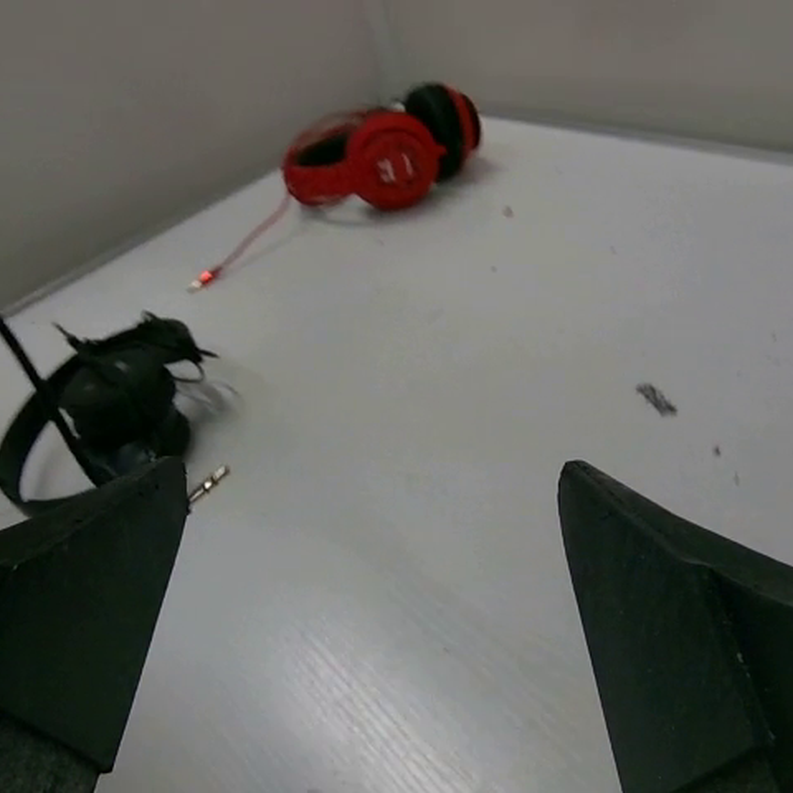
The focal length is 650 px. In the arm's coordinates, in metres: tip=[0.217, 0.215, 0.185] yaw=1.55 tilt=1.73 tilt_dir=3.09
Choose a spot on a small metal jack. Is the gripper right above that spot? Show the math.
Small metal jack: pixel (207, 483)
Going straight down, the gripper lands at: (475, 760)
Error right in the picture ≈ -0.155 m
Error up in the picture ≈ 0.171 m
Picture right, in the arm's axes = (cos(yaw), sin(yaw)) = (cos(1.55), sin(1.55)) = (0.021, 1.000)
Picture up, in the arm's axes = (-sin(yaw), cos(yaw)) = (-1.000, 0.021)
Move = error right × picture right + error up × picture up = -0.155 × (0.021, 1.000) + 0.171 × (-1.000, 0.021) = (-0.174, -0.151) m
Goal = tip + move = (0.217, 0.215) + (-0.174, -0.151) = (0.043, 0.064) m
Distance to move = √((-0.174)² + (-0.151)²) = 0.230 m
Lined up (within 0.02 m)? 0.230 ≥ 0.02, so no
